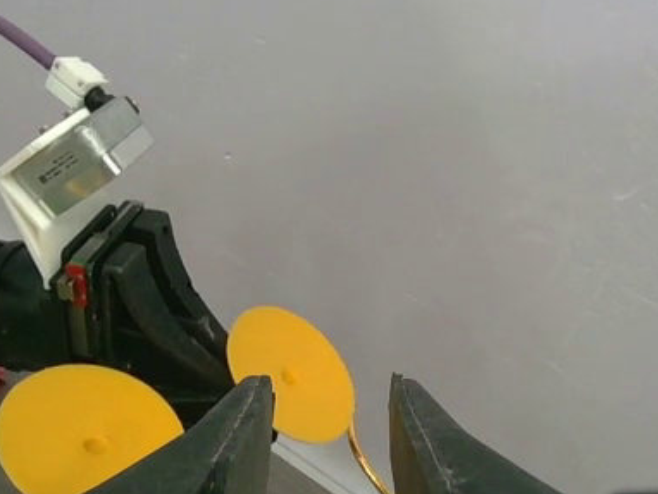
What's the z-distance of the surface at (460, 12) from the camera?
about 47.4 cm

Tell me the distance from the camera to the surface at (433, 365).
about 57.8 cm

Could you check if the surface at (366, 131) is closer to the camera than 80 cm? (yes/no)
yes

Does the gap between the lens and the surface at (409, 412) exceed 20 cm? (yes/no)
no

